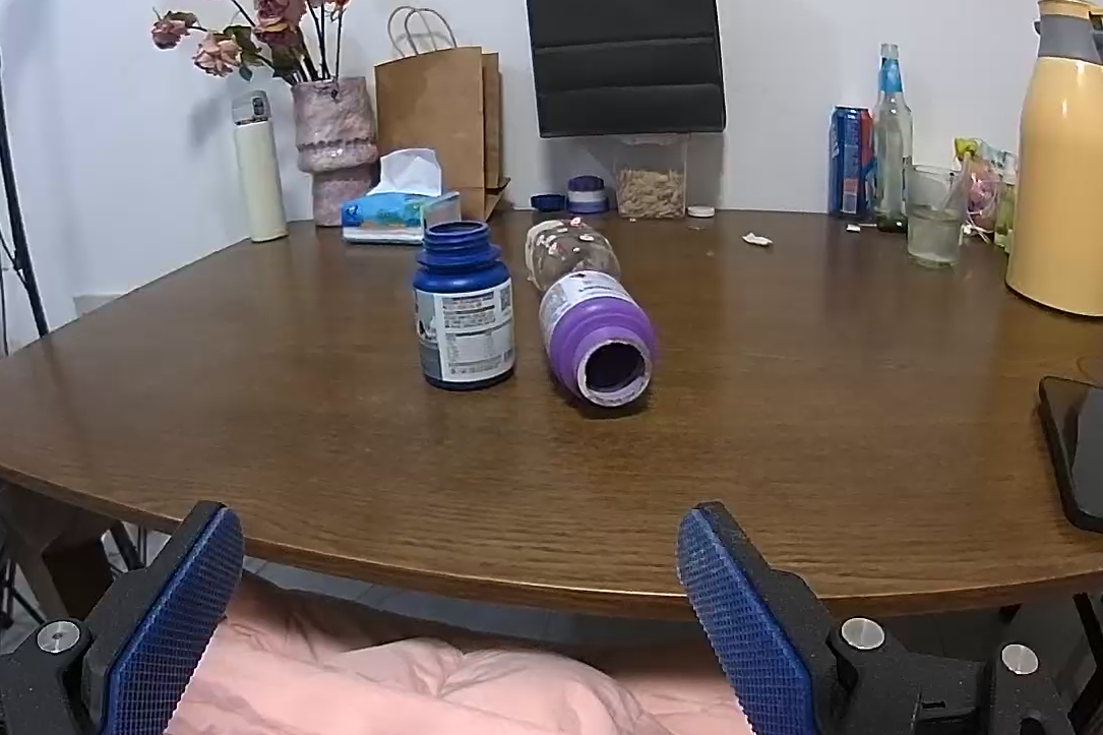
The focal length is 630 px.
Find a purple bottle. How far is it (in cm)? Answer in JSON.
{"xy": [593, 318], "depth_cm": 34.4}
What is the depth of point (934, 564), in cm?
19.2
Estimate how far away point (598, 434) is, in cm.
33.2
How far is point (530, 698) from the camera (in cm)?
24.8
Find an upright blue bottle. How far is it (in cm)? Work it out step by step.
Position in the image: (464, 310)
Edges: (459, 223), (468, 388)
Apparent span = sqrt((468 - 459)**2 + (388 - 223)**2) = 165 px
True span ~ 10.4 cm
Depth = focal length * true span / apparent span = 630 * 10.4 / 165 = 39.7 cm
